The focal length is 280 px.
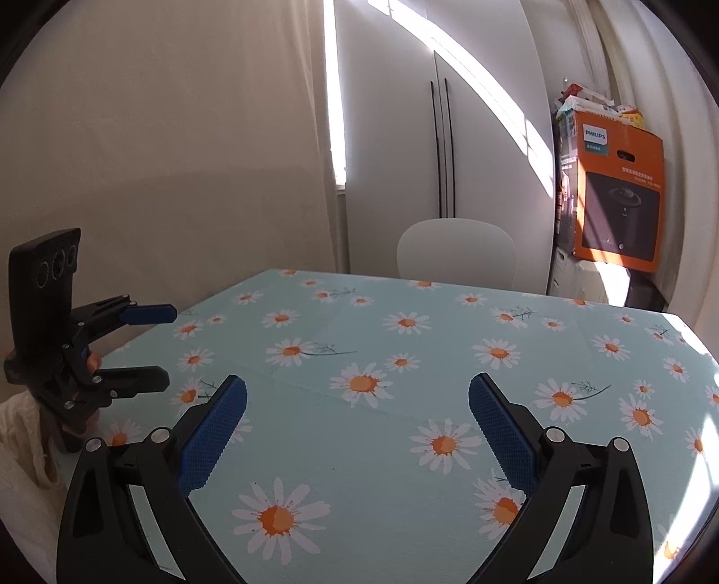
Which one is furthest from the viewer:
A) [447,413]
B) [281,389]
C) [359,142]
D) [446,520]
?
[359,142]

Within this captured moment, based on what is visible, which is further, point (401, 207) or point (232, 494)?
point (401, 207)

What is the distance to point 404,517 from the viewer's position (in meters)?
0.133

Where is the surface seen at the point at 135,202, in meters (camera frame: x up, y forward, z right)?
(0.163, 0.334, -0.365)

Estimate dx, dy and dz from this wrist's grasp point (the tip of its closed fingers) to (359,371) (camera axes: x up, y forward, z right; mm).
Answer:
(-38, 154, 6)

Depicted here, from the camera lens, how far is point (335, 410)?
233 mm

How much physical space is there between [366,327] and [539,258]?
1.051 meters

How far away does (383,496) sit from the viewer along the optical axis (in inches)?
5.88

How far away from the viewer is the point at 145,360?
308 millimetres

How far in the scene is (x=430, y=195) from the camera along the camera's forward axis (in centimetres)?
112.5

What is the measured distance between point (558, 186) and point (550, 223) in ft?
0.568

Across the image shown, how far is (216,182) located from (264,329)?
0.345 m

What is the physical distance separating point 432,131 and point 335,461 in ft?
4.049

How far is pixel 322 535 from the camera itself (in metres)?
0.124

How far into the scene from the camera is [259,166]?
1.951 feet

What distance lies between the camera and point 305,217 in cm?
79.4

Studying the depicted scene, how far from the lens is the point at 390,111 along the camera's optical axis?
1036 millimetres

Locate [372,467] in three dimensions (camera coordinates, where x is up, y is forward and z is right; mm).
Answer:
(-121, 173, 14)

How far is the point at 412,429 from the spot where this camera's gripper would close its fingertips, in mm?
111

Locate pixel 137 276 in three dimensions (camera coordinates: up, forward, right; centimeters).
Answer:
(4.1, 36.5, -36.6)

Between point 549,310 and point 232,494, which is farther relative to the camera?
point 549,310

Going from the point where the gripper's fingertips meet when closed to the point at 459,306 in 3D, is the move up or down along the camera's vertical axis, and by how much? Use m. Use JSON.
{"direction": "up", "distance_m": 0.027}

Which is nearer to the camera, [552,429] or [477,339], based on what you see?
[552,429]

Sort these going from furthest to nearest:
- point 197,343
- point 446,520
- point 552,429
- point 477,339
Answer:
point 197,343
point 477,339
point 446,520
point 552,429

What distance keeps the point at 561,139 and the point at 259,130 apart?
1.099 meters

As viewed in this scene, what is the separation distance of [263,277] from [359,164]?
2.850ft

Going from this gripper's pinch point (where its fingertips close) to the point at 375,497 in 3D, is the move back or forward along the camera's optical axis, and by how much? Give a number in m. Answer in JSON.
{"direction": "forward", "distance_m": 0.020}
